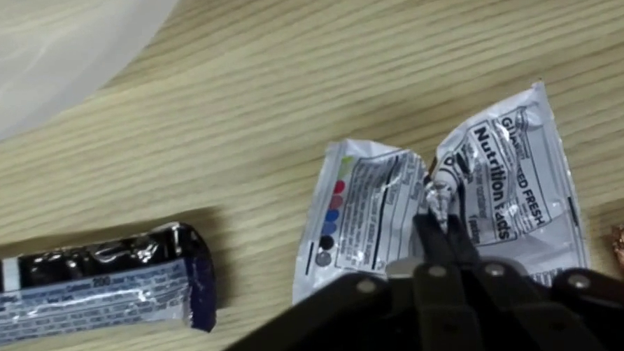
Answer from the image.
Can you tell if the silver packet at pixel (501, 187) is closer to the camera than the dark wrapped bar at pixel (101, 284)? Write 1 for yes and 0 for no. 1
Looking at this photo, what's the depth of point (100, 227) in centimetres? 22.7 centimetres
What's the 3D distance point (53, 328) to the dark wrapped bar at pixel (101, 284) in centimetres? 2.7 centimetres
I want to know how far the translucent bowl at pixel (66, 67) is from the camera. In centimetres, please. 21.8 centimetres
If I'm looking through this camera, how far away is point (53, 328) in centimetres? 21.0 centimetres
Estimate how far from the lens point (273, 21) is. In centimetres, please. 21.4 centimetres
